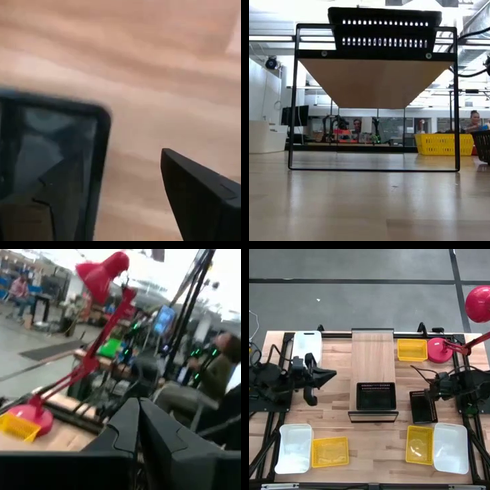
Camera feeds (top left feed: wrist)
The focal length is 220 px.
The basket at 7,147, left of the hand or right of it?
=> left
How far forward of the tool tip is the basket at 7,147, along the tool axis?
=> 6 centimeters
